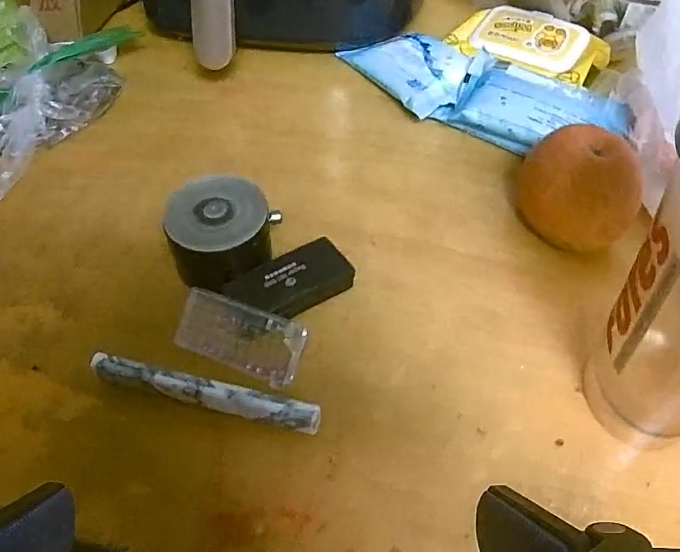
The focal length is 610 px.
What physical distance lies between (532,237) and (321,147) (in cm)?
15.8

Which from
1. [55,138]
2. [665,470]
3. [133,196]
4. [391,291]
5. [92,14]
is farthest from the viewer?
[92,14]

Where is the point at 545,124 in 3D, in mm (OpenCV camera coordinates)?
(143, -106, 404)

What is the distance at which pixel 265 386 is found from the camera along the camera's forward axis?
308 mm

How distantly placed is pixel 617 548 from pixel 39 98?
488 mm

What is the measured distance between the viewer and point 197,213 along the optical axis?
13.00 inches

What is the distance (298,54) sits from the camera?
52.1cm

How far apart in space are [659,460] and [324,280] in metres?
0.205

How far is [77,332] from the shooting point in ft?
1.065

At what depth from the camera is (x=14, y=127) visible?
0.426 metres

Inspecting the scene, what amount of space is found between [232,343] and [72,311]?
10.5cm

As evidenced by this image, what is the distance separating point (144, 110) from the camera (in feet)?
1.529

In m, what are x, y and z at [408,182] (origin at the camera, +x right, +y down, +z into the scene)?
(0.046, -0.063, 0.410)

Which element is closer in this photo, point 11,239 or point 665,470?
point 665,470

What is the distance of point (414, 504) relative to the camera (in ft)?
0.877

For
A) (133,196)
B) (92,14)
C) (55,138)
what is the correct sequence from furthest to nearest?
1. (92,14)
2. (55,138)
3. (133,196)

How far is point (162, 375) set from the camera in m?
0.291

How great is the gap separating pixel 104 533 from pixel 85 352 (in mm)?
105

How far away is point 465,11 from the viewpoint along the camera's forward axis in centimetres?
59.2

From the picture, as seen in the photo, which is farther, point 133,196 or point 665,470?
point 133,196

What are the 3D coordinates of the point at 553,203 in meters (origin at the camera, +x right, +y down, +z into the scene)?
(0.125, -0.044, 0.347)

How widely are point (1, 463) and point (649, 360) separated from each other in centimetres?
31.7

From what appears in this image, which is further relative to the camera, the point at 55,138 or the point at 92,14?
the point at 92,14
